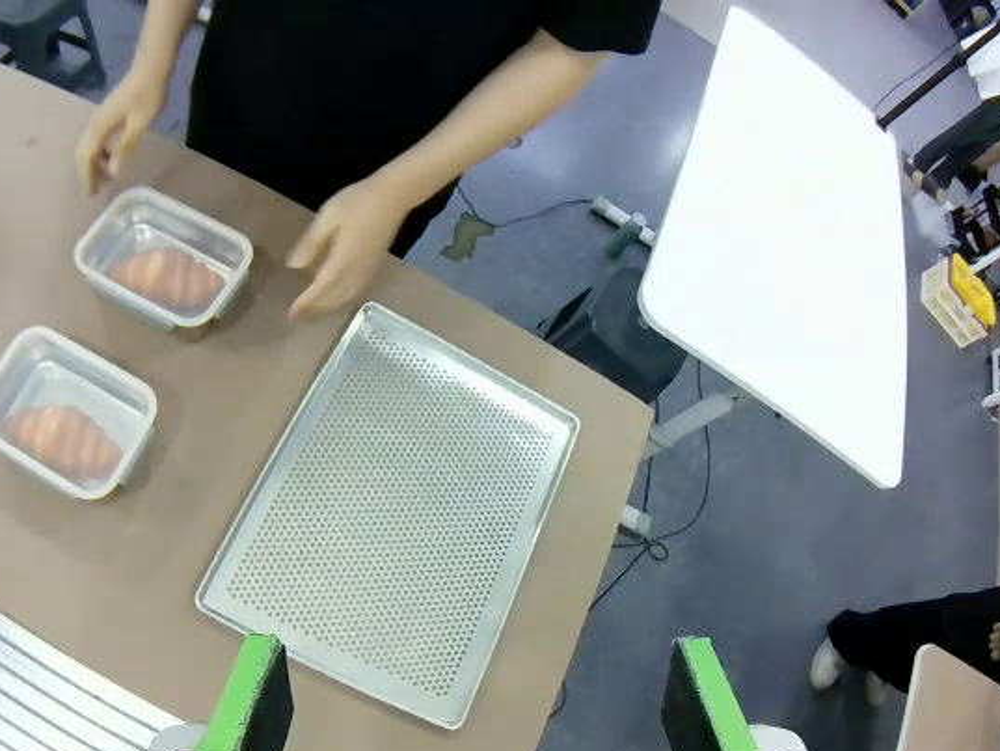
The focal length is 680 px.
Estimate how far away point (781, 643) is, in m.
1.936
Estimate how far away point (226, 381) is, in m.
0.713
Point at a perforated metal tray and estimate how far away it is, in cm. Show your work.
Position in the image: (393, 505)
Edges: (274, 449), (521, 576)
Span in the image = √((521 - 274)² + (576 - 449)²) = 278 px
Physical span ≈ 30.8 cm
Distance = focal length · physical span / span in the image = 680 · 30.8 / 278 = 75.3 cm
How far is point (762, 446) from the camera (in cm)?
212.1
